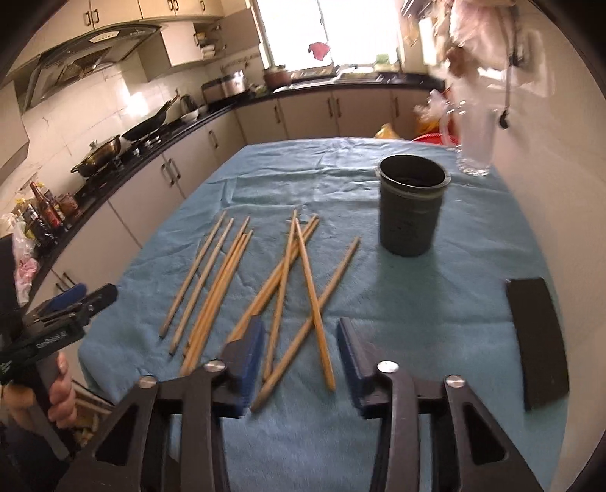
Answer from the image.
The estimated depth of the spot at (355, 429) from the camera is 6.0 inches.
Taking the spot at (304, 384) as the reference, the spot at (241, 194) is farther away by 9.7 inches.
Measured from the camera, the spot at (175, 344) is 9.2 inches away.
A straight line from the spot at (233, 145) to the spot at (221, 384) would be 67.7 inches long.
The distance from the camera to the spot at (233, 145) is 58.3 inches.
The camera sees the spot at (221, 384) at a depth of 2.8 inches.
